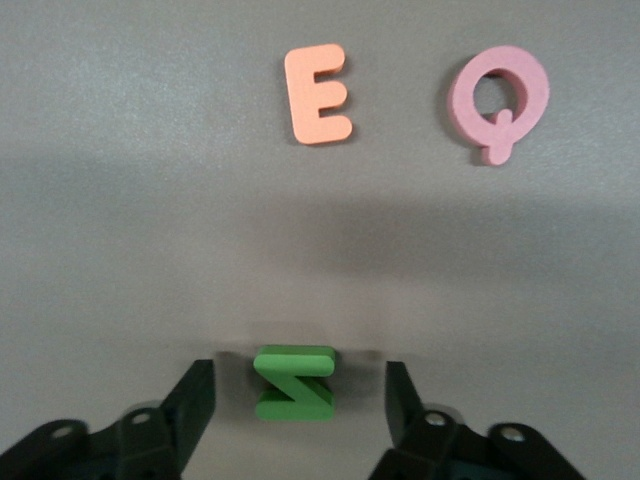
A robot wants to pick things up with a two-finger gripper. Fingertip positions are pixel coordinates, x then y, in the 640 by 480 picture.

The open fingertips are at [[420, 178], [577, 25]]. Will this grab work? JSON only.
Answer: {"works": true}

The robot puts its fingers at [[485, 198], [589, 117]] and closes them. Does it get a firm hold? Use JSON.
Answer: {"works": false, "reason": "slips"}

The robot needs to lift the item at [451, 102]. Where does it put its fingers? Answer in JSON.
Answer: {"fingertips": [[470, 23], [518, 186]]}

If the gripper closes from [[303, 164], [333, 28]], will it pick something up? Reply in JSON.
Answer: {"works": true}

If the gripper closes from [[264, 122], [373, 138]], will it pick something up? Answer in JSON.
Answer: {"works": true}

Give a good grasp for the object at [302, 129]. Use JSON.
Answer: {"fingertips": [[259, 106], [378, 90]]}

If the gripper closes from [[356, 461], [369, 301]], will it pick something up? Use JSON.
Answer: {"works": false, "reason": "misses"}

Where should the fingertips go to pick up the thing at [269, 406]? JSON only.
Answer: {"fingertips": [[232, 378], [360, 380]]}

